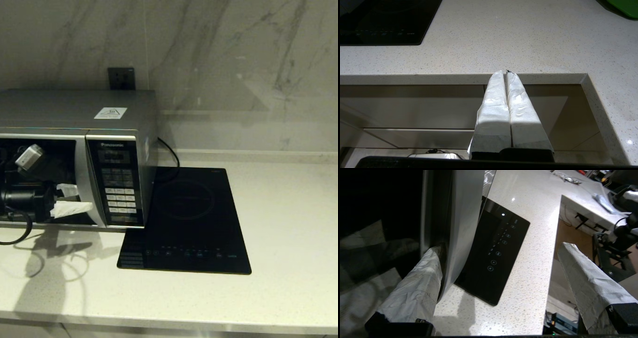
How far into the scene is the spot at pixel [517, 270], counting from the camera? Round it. 35 cm
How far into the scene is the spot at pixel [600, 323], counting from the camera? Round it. 8 cm
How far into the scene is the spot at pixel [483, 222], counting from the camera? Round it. 40 cm
